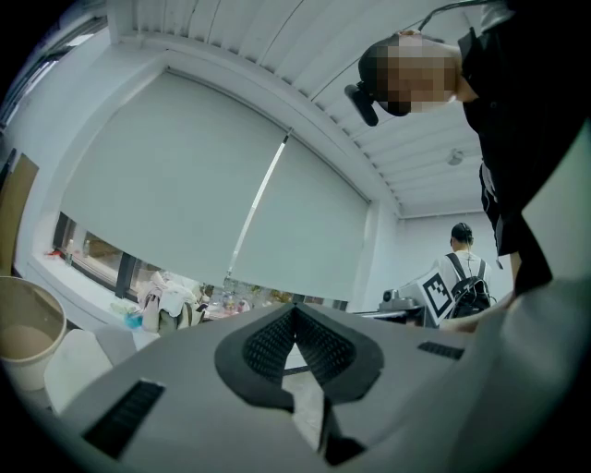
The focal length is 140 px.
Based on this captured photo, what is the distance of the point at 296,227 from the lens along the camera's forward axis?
4.818 ft

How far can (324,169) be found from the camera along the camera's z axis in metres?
1.807

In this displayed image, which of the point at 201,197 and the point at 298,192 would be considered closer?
the point at 201,197

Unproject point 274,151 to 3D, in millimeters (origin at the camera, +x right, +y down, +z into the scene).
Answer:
(-221, -937, 1381)

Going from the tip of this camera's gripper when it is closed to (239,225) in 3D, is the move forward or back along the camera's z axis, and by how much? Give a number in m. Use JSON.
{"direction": "forward", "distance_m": 1.026}

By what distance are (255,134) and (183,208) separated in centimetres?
104.1

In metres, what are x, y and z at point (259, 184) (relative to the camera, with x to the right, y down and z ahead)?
(-0.342, -0.497, 1.261)

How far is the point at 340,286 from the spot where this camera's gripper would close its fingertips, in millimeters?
1894

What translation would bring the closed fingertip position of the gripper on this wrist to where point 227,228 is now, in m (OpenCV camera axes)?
(-0.561, -0.116, 0.969)

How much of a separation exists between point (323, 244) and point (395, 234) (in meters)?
2.013

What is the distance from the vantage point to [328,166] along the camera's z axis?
1.858 metres

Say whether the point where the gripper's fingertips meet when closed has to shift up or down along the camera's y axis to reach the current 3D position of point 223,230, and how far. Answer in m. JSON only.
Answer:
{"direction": "up", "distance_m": 0.100}

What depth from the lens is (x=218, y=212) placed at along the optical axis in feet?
3.424

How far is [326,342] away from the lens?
71mm

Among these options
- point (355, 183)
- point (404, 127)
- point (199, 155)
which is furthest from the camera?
point (355, 183)

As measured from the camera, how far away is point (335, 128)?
1.508m

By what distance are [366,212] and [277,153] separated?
181.2cm

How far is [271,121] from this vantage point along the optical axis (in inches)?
54.25

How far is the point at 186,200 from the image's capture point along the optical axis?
905 millimetres

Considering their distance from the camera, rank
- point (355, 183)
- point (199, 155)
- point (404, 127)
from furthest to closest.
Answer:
point (355, 183) > point (404, 127) > point (199, 155)

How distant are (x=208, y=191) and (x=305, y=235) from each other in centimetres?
103.3

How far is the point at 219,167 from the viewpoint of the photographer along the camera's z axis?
3.470 ft

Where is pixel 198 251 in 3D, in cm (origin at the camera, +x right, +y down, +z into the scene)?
(-73.9, 11.9, 93.6)

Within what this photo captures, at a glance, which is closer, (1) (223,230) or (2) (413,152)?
(1) (223,230)

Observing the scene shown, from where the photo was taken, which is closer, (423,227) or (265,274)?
(265,274)

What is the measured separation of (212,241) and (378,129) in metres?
2.320

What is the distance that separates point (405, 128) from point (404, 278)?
2.477 m
